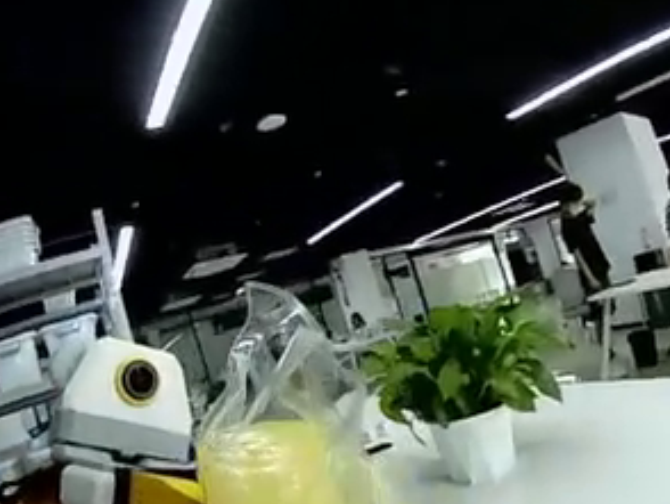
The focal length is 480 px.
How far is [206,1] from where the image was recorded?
6.678 ft

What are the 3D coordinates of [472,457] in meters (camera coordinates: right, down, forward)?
(0.243, 0.345, 0.749)

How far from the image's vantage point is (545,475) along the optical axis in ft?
2.274

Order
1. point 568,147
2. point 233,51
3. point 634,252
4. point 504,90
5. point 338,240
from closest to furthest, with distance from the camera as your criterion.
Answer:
point 233,51
point 504,90
point 634,252
point 568,147
point 338,240

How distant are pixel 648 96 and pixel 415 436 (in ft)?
17.127

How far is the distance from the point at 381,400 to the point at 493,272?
4810 millimetres

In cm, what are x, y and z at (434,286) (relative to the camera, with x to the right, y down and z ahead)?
(112.8, 36.9, 540.3)

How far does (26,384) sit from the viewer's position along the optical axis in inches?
72.88

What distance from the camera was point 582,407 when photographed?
0.992 meters

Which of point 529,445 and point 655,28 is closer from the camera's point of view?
point 529,445

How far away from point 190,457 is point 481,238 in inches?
229.65

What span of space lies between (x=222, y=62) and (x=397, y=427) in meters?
2.446

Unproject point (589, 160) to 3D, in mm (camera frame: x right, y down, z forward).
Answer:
(2877, -1186, 4940)

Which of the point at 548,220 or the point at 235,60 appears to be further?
the point at 548,220

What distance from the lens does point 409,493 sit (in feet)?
2.675

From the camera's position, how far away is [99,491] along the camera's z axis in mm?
155

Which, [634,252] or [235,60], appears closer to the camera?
[235,60]

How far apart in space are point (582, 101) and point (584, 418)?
4.658m

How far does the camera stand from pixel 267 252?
5.893 meters

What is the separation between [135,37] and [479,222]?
462.0 centimetres

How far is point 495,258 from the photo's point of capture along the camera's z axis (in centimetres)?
537.8

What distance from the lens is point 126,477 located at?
153mm

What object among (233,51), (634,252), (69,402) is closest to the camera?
(69,402)
